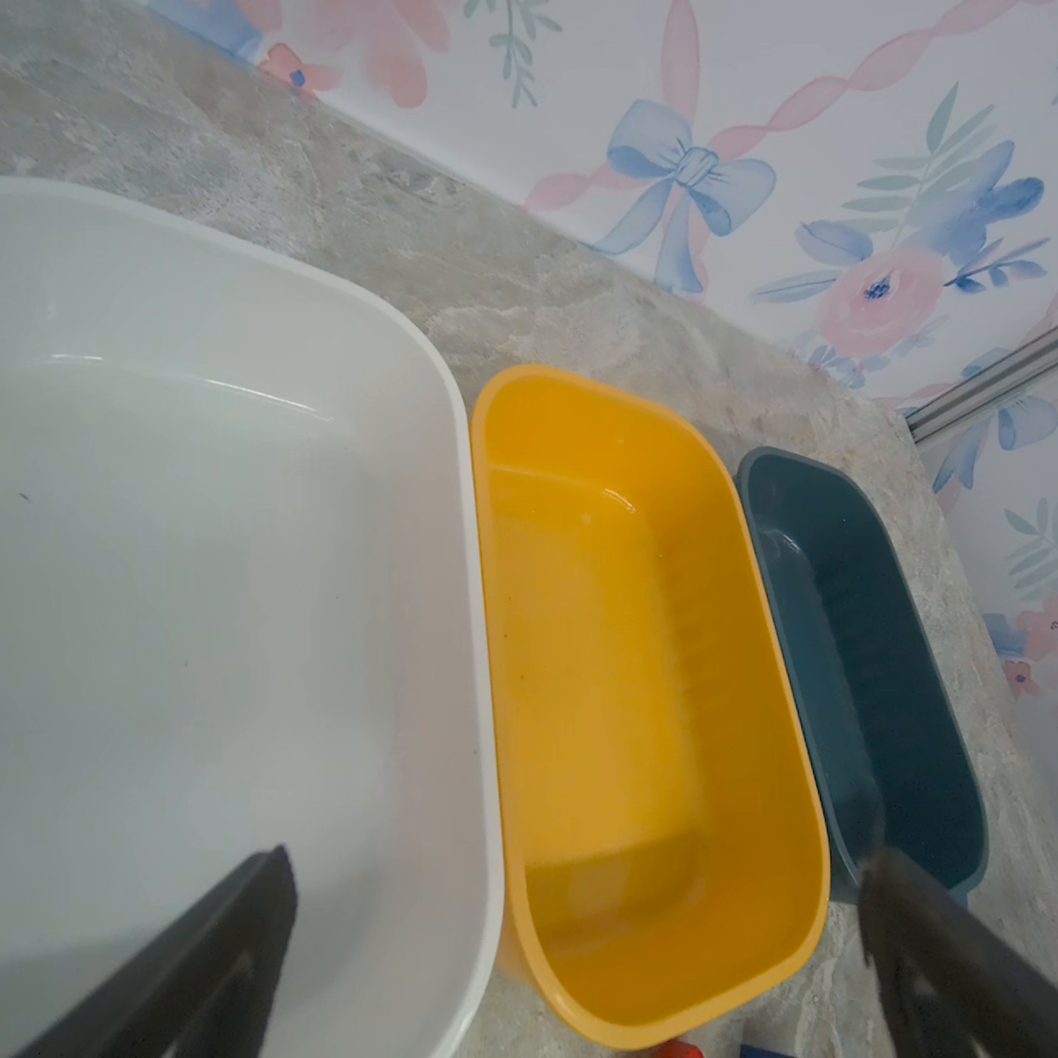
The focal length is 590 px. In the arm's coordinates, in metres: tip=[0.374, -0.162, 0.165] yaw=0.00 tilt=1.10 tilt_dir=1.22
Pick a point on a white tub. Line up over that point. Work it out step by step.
White tub: at (115, 655)
Spot straight below the gripper: (323, 904)
Gap right in the image ≈ -0.079 m
Gap up in the image ≈ 0.066 m
Image right, in the arm's axes = (cos(yaw), sin(yaw)) = (cos(0.00), sin(0.00)) = (1.000, 0.000)
Image up, in the arm's axes = (-sin(yaw), cos(yaw)) = (0.000, 1.000)
Move = gap right × image right + gap up × image up = -0.079 × (1.000, 0.000) + 0.066 × (0.000, 1.000) = (-0.079, 0.066) m
Target = tip + move = (0.374, -0.162) + (-0.079, 0.066) = (0.295, -0.096) m
Distance to move = √((-0.079)² + 0.066²) = 0.103 m
Lined up before the move (within 0.02 m)? 0.103 ≥ 0.02, so no
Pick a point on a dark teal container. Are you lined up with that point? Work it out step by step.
Dark teal container: at (891, 765)
Spot straight below the gripper: (323, 904)
Gap right in the image ≈ 0.349 m
Gap up in the image ≈ 0.074 m
Image right, in the arm's axes = (cos(yaw), sin(yaw)) = (cos(0.00), sin(0.00)) = (1.000, 0.000)
Image up, in the arm's axes = (-sin(yaw), cos(yaw)) = (0.000, 1.000)
Move = gap right × image right + gap up × image up = 0.349 × (1.000, 0.000) + 0.074 × (0.000, 1.000) = (0.349, 0.074) m
Target = tip + move = (0.374, -0.162) + (0.349, 0.074) = (0.723, -0.088) m
Distance to move = √(0.349² + 0.074²) = 0.357 m
Lined up (within 0.02 m)? 0.357 ≥ 0.02, so no
